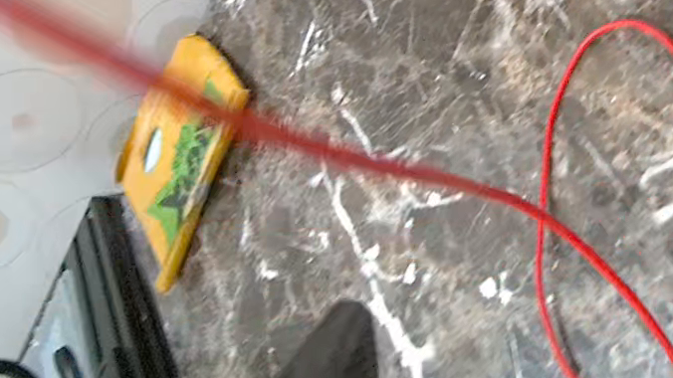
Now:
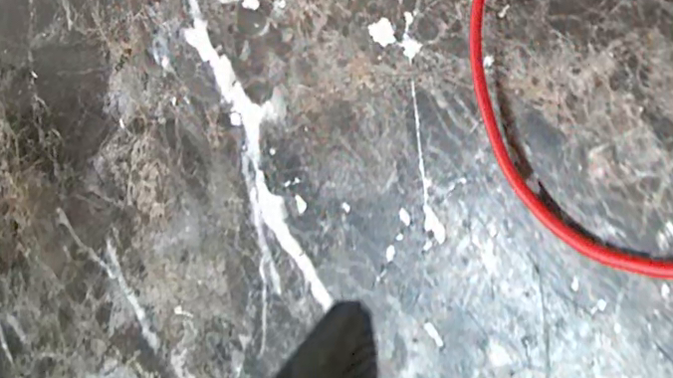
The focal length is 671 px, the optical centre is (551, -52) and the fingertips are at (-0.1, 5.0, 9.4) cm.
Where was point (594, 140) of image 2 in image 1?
[612, 342]
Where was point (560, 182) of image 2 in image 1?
[597, 373]
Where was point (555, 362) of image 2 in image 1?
out of view
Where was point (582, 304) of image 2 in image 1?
out of view
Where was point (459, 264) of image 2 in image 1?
out of view
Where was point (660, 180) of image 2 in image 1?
[649, 362]
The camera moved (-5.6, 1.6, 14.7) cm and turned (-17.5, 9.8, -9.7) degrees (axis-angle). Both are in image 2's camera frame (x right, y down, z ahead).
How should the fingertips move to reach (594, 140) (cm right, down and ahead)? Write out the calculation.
Match in image 1: (612, 342)
Lens distortion: small
With the camera's turn undone = (612, 342) rotated by (17.5, -9.8, 9.7) degrees = (452, 99)
Disparity in x = 452 − 594 = -142 px
Pixels from centre = 452 − 551 = -99 px
Depth = (focal length × move right − pixels from centre × move ahead) / disparity = (671 × (-5.6) − (-99) × 14.7) / (-142) = (-3757.6 − (-1455.3)) / (-142) = -2302.3 / (-142) = 16.2 cm
Right of the camera ≈ 1.0 cm
Down from the camera ≈ 4.3 cm
From the fingertips = (right, down, depth) − fingertips = (1.0, 4.3, 16.2) − (-0.1, 5.0, 9.4) = (1.1, -0.7, 6.8) cm
Would the fingertips close on that exact spot? no
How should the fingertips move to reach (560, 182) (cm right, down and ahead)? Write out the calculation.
Match in image 1: (597, 373)
Lens distortion: small
With the camera's turn undone = (597, 373) rotated by (17.5, -9.8, 9.7) degrees = (435, 121)
Disparity in x = 435 − 560 = -125 px
Pixels from centre = 435 − 551 = -116 px
Depth = (focal length × move right − pixels from centre × move ahead) / disparity = (671 × (-5.6) − (-116) × 14.7) / (-125) = (-3757.6 − (-1705.2)) / (-125) = -2052.4 / (-125) = 16.4 cm
Right of the camera ≈ 0.2 cm
Down from the camera ≈ 5.4 cm
From the fingertips = (right, down, depth) − fingertips = (0.2, 5.4, 16.4) − (-0.1, 5.0, 9.4) = (0.3, 0.4, 7.0) cm
Would the fingertips close on that exact spot? no
